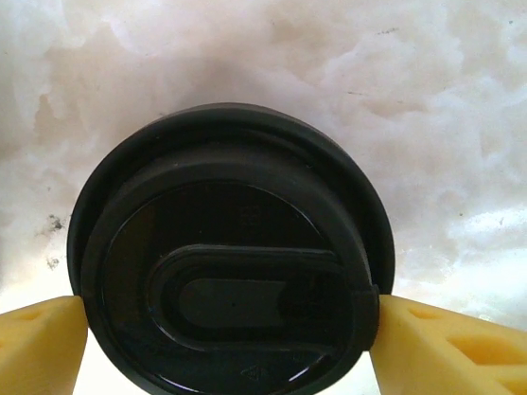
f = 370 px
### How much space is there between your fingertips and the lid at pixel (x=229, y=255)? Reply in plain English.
approx 2.0 centimeters

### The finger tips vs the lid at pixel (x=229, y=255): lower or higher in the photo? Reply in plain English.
In the photo, the finger tips appear lower than the lid at pixel (x=229, y=255).

